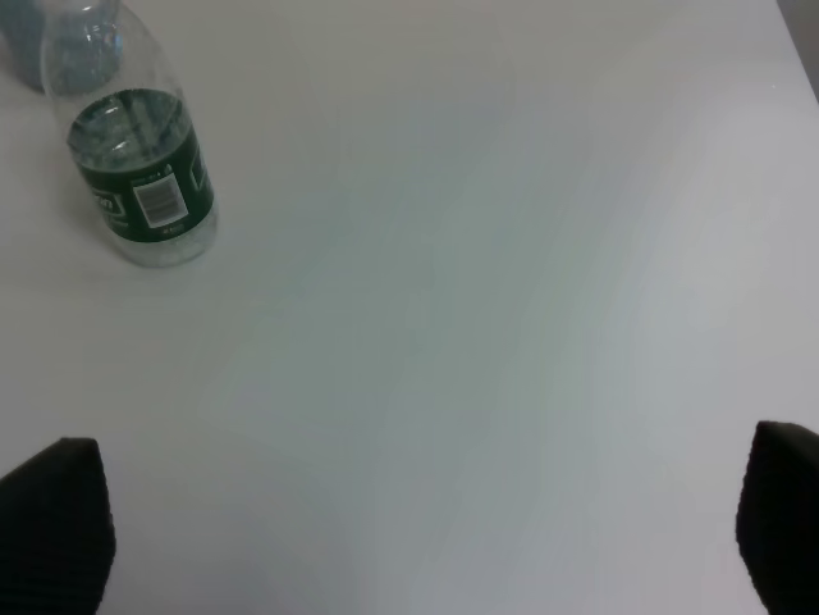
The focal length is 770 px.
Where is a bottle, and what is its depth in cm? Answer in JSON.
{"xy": [135, 168], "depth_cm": 34.4}
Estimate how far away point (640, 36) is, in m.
0.525
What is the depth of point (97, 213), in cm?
42.7
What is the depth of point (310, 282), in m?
0.401
